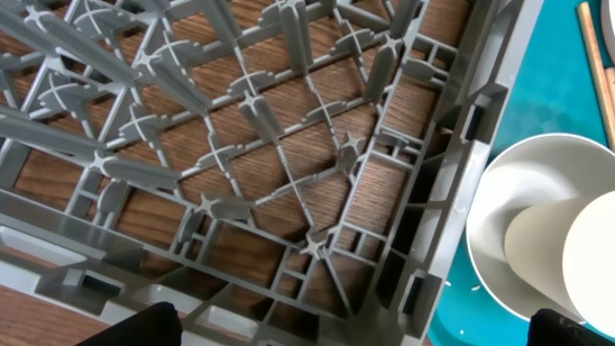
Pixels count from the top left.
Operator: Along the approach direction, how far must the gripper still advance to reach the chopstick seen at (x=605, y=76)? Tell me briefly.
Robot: 0.21 meters forward.
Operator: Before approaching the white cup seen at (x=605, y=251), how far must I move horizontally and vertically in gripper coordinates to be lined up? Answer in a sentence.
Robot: The in-plane displacement from the gripper axis to the white cup seen at (x=605, y=251) amounts to 0.13 meters to the right and 0.03 meters down.
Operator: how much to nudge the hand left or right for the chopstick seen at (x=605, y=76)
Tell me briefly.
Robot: Best guess: 0.19 meters to the right.
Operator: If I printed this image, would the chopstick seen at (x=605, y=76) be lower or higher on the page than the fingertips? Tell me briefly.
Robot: The chopstick seen at (x=605, y=76) is higher in the image.
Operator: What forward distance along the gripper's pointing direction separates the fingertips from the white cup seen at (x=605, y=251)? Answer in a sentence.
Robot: It's 0.08 meters.
